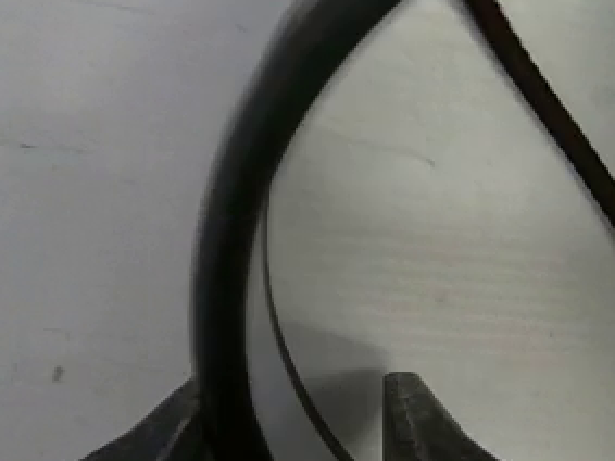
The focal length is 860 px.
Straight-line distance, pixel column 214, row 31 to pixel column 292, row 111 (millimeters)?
30

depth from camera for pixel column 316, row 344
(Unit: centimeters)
15.2

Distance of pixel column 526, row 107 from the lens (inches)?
5.6

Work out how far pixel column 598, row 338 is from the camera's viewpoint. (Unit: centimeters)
15.8

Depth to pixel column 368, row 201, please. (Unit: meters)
0.144

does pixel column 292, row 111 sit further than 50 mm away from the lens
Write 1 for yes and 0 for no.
1

